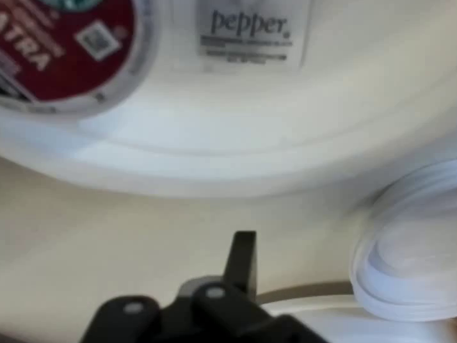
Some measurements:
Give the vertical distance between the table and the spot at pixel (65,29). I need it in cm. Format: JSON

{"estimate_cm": 4.7}

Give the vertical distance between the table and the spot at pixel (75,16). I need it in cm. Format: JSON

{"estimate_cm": 4.7}

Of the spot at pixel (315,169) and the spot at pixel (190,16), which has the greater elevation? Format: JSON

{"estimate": "spot at pixel (315,169)"}

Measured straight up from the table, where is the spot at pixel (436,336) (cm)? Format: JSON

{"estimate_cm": 2.7}

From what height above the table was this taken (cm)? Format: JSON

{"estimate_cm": 13.5}

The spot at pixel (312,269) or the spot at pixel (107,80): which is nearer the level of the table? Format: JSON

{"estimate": "spot at pixel (312,269)"}

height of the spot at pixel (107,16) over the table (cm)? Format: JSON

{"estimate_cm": 4.7}

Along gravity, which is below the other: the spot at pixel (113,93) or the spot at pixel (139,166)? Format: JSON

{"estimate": "spot at pixel (139,166)"}

